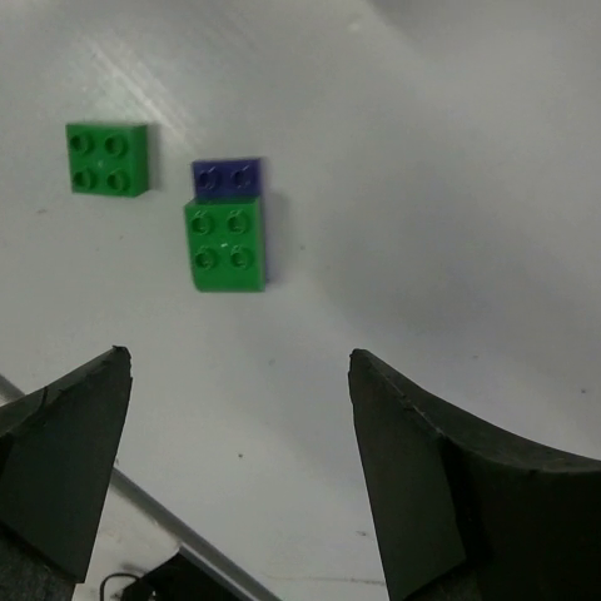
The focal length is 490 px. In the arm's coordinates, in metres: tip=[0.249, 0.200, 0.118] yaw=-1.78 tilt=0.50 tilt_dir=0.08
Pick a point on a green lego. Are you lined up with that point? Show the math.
Green lego: at (108, 153)
Where the gripper would land: (280, 253)
Gap right in the image ~ -0.074 m
Gap up in the image ~ 0.050 m
Image right, in the arm's axes = (cos(yaw), sin(yaw)) = (cos(-1.78), sin(-1.78)) = (-0.208, -0.978)
Image up, in the arm's axes = (-sin(yaw), cos(yaw)) = (0.978, -0.208)
Move = gap right * image right + gap up * image up = -0.074 * (-0.208, -0.978) + 0.050 * (0.978, -0.208) = (0.064, 0.062) m
Goal = tip + move = (0.249, 0.200) + (0.064, 0.062) = (0.313, 0.262) m
Length of the move = sqrt(0.064**2 + 0.062**2) = 0.089 m
Lined up (within 0.02 m)? 0.089 >= 0.02, so no
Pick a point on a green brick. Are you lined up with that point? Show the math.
Green brick: at (224, 231)
Where the gripper would land: (280, 253)
Gap right in the image ~ -0.021 m
Gap up in the image ~ 0.018 m
Image right, in the arm's axes = (cos(yaw), sin(yaw)) = (cos(-1.78), sin(-1.78)) = (-0.208, -0.978)
Image up, in the arm's axes = (-sin(yaw), cos(yaw)) = (0.978, -0.208)
Move = gap right * image right + gap up * image up = -0.021 * (-0.208, -0.978) + 0.018 * (0.978, -0.208) = (0.022, 0.017) m
Goal = tip + move = (0.249, 0.200) + (0.022, 0.017) = (0.271, 0.217) m
Length of the move = sqrt(0.022**2 + 0.017**2) = 0.028 m
Lined up (within 0.02 m)? 0.028 >= 0.02, so no
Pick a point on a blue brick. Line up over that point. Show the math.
Blue brick: at (227, 178)
Where the gripper would land: (280, 253)
Gap right in the image ~ -0.023 m
Gap up in the image ~ 0.038 m
Image right, in the arm's axes = (cos(yaw), sin(yaw)) = (cos(-1.78), sin(-1.78)) = (-0.208, -0.978)
Image up, in the arm's axes = (-sin(yaw), cos(yaw)) = (0.978, -0.208)
Move = gap right * image right + gap up * image up = -0.023 * (-0.208, -0.978) + 0.038 * (0.978, -0.208) = (0.042, 0.015) m
Goal = tip + move = (0.249, 0.200) + (0.042, 0.015) = (0.291, 0.215) m
Length of the move = sqrt(0.042**2 + 0.015**2) = 0.045 m
Lined up to begin with (within 0.02 m)? 0.045 >= 0.02, so no
